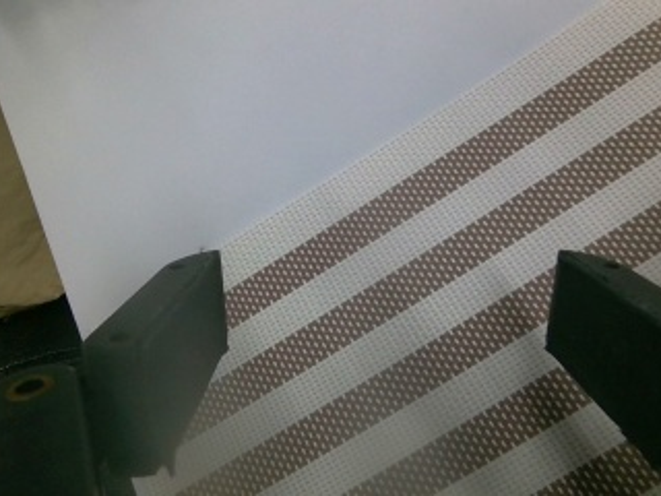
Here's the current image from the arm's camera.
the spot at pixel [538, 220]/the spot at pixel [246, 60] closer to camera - the spot at pixel [538, 220]
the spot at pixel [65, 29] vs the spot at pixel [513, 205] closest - the spot at pixel [513, 205]
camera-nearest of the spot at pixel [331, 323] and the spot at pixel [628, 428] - the spot at pixel [628, 428]
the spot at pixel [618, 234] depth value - 12.0 cm
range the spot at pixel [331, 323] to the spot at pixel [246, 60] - 10.0 cm
